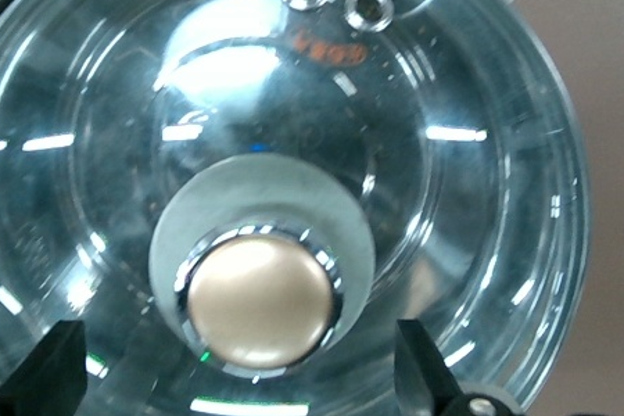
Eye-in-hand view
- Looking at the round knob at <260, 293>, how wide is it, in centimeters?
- Just about 3.8cm.
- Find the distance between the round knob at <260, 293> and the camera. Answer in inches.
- Close to 5.5in.
